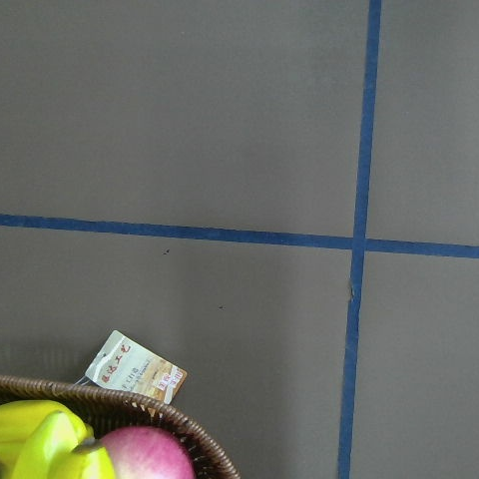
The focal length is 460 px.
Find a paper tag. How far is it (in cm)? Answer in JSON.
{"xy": [125, 366], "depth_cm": 37.5}
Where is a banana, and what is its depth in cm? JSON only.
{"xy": [88, 461], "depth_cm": 28.1}
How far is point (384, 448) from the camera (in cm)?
37.2
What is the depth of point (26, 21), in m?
0.404
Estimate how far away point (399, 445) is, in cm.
37.2
